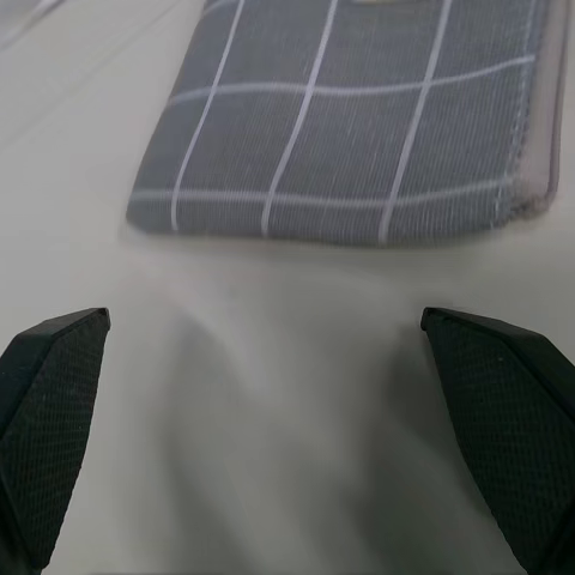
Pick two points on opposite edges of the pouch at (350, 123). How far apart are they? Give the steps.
Actual size ≈ 12.1 cm
Opposite edges: (157, 123), (560, 123)
Size in pixels = 560 - 157 = 403 px
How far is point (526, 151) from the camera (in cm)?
10.6
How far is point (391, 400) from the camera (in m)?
0.099
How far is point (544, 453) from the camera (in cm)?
6.4
